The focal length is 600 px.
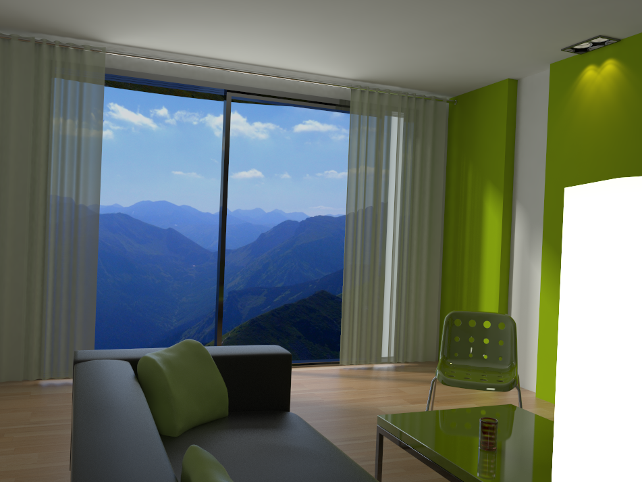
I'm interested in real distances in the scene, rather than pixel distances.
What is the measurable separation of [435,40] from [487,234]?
6.19ft

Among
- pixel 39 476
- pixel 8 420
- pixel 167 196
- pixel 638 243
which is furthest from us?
pixel 167 196

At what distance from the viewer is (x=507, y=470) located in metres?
2.27

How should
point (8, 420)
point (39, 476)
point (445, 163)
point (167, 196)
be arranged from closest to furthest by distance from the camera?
point (39, 476) → point (8, 420) → point (445, 163) → point (167, 196)

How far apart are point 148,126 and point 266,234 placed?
115 inches

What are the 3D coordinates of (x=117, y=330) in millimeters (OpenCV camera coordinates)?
(-3657, 1599, 10743)

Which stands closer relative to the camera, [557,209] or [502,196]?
[557,209]

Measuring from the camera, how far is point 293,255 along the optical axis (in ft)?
38.0

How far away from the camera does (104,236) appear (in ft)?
34.8

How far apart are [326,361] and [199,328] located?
616cm

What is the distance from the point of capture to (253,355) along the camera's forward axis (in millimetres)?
2892

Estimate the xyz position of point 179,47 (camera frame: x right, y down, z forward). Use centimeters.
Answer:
(-111, -152, 470)

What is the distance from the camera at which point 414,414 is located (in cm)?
294

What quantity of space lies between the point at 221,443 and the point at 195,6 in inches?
109

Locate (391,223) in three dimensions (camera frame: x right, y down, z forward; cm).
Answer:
(67, -17, 565)

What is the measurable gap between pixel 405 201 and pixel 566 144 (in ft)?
5.37

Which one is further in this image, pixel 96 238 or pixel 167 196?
pixel 167 196

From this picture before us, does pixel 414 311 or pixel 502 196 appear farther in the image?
pixel 414 311

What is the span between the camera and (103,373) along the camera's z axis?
237cm

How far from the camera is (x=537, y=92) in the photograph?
16.4 ft

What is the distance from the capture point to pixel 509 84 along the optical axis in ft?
17.0

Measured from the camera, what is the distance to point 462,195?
5.76 meters

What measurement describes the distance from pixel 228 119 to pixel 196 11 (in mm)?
1367
